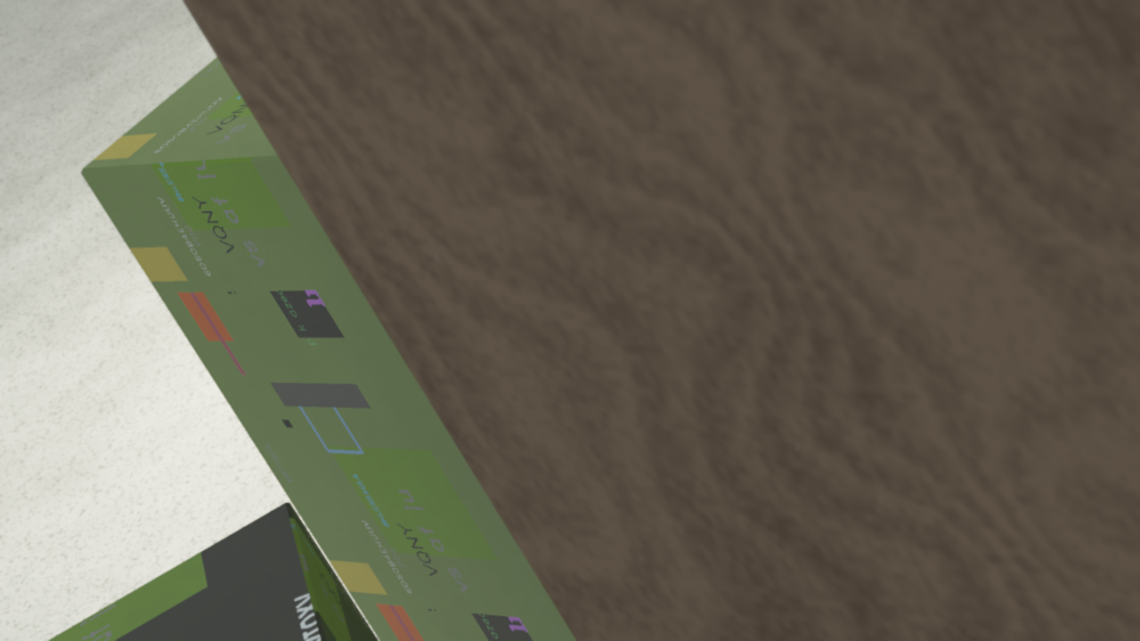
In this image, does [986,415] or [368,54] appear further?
[368,54]

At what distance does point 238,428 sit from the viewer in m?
1.355

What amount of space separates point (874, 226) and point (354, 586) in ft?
1.633

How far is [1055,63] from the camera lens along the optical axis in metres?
0.464

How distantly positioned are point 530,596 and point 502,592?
1.1cm

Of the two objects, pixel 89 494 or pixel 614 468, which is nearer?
pixel 614 468

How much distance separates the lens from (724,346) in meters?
0.554

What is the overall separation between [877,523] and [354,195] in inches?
4.01

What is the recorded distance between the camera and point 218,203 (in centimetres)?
90.9

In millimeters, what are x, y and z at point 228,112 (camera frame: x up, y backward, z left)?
(50, -925, 83)

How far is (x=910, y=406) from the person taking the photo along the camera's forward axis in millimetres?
532

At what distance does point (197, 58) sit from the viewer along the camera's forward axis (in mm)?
1784

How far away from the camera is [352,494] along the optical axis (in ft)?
3.147

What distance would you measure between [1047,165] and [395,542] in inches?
19.64

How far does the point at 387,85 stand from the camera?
571 mm

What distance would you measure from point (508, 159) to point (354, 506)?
410 millimetres

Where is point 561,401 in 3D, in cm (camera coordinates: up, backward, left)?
(-1.3, -59.5, 0.1)

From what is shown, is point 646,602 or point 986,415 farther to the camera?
point 646,602

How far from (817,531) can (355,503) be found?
1.320 ft

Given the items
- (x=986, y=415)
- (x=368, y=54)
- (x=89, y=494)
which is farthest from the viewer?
(x=89, y=494)

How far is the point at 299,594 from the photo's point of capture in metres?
0.783

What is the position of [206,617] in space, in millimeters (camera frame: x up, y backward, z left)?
(-62, -797, 76)

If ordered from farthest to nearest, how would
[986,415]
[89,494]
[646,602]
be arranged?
1. [89,494]
2. [646,602]
3. [986,415]
